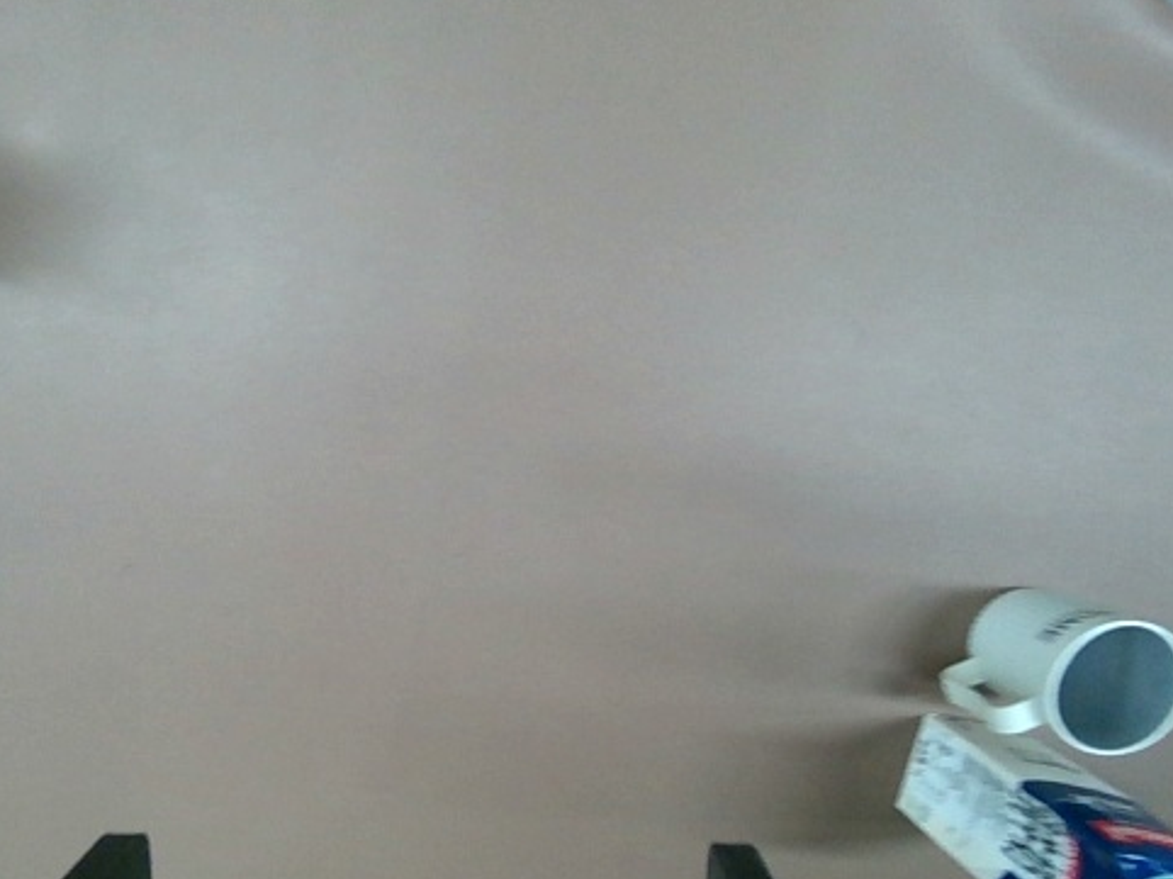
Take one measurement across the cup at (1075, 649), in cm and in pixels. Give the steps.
Physical span ≈ 7.8 cm
Edges: (1053, 730), (1088, 605)
Span in the image = √((1088 − 1053)² + (730 − 605)²) = 130 px
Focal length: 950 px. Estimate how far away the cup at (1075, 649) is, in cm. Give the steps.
Distance from the camera = focal length × physical span / span in the image = 950 × 7.8 / 130 = 57.0 cm
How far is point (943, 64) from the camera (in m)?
0.57
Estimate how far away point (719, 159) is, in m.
0.57
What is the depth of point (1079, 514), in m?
0.62
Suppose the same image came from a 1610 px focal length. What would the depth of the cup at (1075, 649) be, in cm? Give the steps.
Distance from the camera = focal length × physical span / span in the image = 1610 × 7.8 / 130 = 96.6 cm
